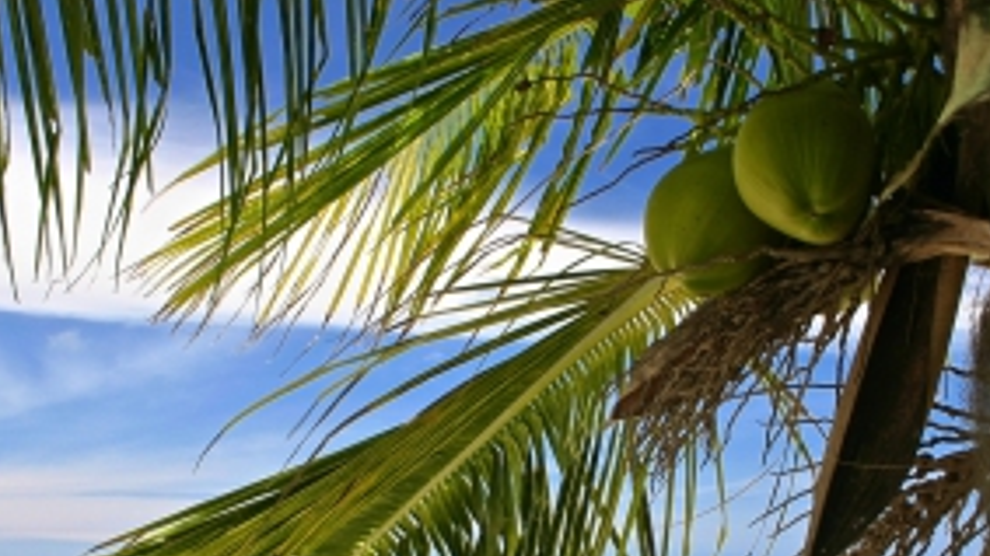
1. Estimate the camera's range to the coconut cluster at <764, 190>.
Looks like 10.9ft.
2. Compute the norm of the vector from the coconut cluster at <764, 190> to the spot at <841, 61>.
About 1.0ft apart.
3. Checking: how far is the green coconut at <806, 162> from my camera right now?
10.8ft, roughly.
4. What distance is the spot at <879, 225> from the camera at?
It's about 11.2ft away.
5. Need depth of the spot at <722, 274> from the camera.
Looks like 11.6ft.
